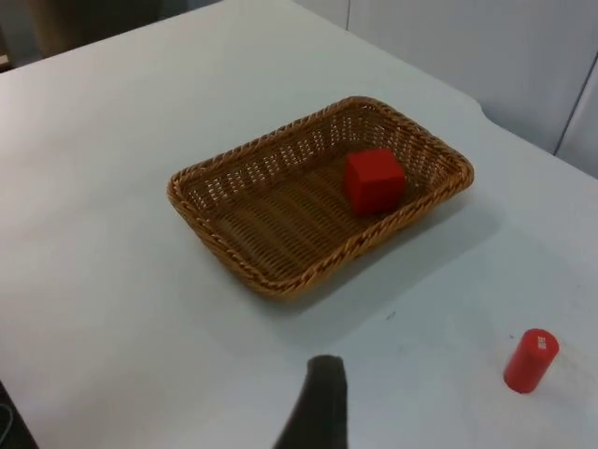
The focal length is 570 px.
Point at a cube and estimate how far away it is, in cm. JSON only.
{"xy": [374, 181], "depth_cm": 60.2}
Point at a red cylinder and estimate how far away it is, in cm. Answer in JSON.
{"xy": [532, 359], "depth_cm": 47.0}
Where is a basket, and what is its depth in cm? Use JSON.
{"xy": [234, 220], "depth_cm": 63.0}
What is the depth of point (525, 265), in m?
0.617
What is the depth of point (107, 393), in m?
0.490
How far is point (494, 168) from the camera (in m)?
0.736
